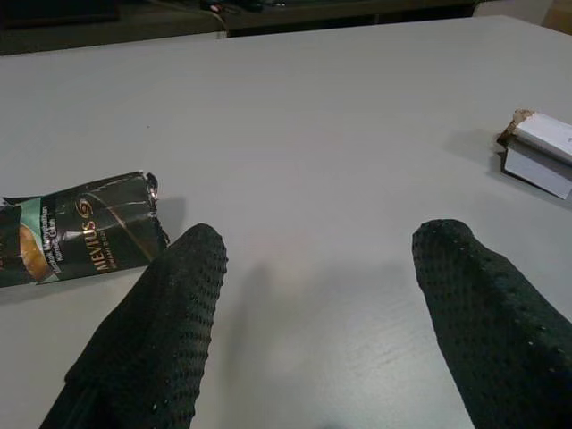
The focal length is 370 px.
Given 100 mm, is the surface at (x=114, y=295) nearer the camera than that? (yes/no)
No.
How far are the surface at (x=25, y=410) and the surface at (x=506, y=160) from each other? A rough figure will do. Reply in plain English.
Somewhere around 297 mm.
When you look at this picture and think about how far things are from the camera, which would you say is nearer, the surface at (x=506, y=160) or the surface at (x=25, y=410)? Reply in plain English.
It looks like the surface at (x=25, y=410) is nearer.
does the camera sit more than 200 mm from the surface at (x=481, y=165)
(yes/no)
Yes.
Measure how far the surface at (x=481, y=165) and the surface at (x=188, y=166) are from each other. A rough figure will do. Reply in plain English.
Somewhere around 205 mm.
